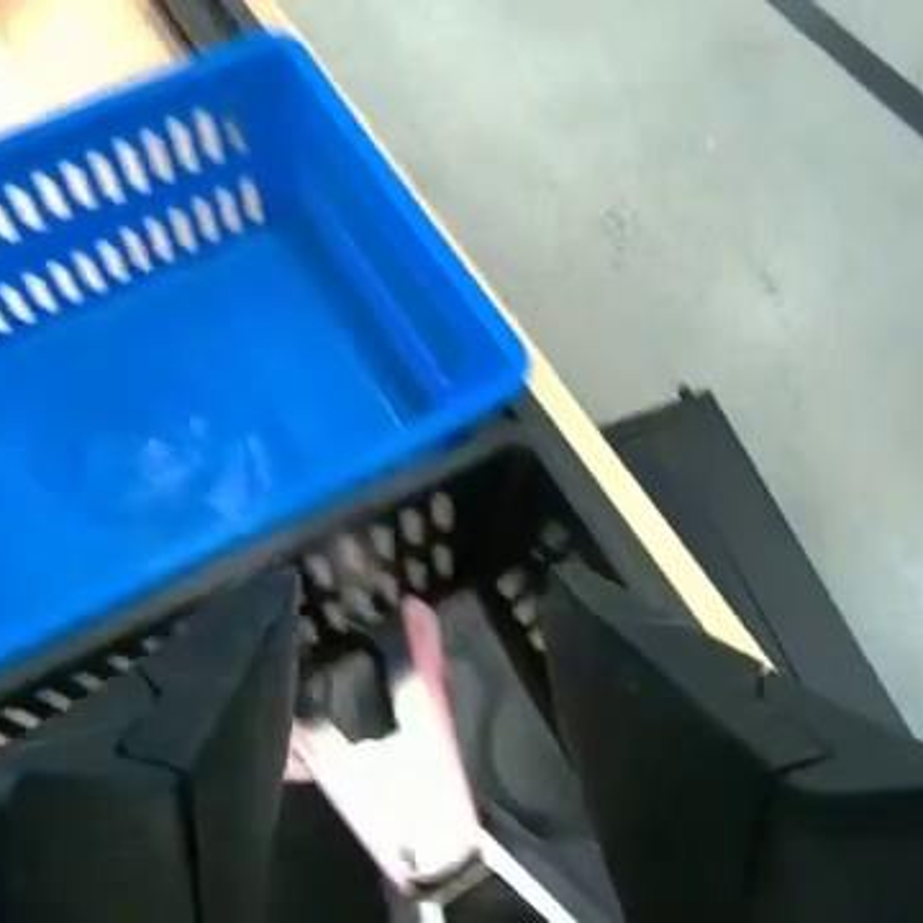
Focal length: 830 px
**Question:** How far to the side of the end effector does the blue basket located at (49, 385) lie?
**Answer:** Relative to the jaws, the side-to-side position of the blue basket located at (49, 385) is 9.2 cm to the left.

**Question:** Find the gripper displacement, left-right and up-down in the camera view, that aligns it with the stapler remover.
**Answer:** You point straight at the stapler remover after moving 0.0 cm to the left and 6.8 cm down.

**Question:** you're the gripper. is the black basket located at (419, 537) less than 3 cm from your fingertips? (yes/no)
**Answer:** no

